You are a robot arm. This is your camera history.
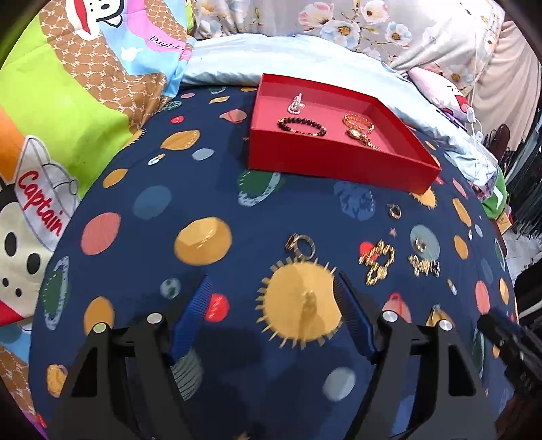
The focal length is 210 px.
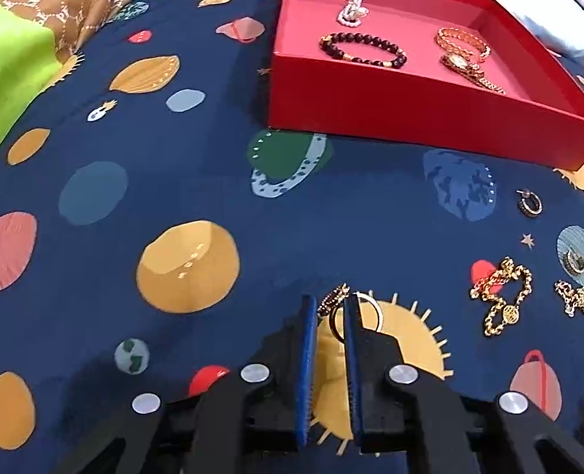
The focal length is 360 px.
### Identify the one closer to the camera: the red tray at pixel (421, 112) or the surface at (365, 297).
Between the surface at (365, 297) and the red tray at pixel (421, 112), the nearer to the camera turns out to be the surface at (365, 297).

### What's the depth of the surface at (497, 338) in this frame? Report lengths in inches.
As far as I can tell, the surface at (497, 338) is 5.7 in from the camera.

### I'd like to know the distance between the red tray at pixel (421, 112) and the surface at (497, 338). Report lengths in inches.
A straight line from the red tray at pixel (421, 112) to the surface at (497, 338) would be 5.0 in long.

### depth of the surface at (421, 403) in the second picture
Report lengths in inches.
The camera sees the surface at (421, 403) in the second picture at a depth of 2.5 in.

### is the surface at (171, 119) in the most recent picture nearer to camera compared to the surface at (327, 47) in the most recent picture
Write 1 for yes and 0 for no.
1

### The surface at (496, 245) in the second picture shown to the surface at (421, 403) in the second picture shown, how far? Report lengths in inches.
The distance of the surface at (496, 245) in the second picture shown from the surface at (421, 403) in the second picture shown is about 5.5 in.

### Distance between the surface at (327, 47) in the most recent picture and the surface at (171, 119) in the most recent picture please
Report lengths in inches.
distance from the surface at (327, 47) in the most recent picture to the surface at (171, 119) in the most recent picture is roughly 5.3 in

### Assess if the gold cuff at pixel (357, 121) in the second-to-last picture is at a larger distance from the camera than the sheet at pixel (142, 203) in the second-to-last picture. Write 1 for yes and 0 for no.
1

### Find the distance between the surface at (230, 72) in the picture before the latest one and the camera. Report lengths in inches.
The camera sees the surface at (230, 72) in the picture before the latest one at a depth of 13.7 in.

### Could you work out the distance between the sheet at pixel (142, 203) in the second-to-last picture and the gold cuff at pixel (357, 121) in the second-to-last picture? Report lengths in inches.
The 3D distance between the sheet at pixel (142, 203) in the second-to-last picture and the gold cuff at pixel (357, 121) in the second-to-last picture comes to 14.6 in.

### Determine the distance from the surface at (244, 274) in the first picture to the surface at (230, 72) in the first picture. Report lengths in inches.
The surface at (244, 274) in the first picture and the surface at (230, 72) in the first picture sit about 15.9 in from each other.

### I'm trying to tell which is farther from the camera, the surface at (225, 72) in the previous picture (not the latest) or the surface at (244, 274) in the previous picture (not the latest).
Between the surface at (225, 72) in the previous picture (not the latest) and the surface at (244, 274) in the previous picture (not the latest), the object deeper in the scene is the surface at (225, 72) in the previous picture (not the latest).

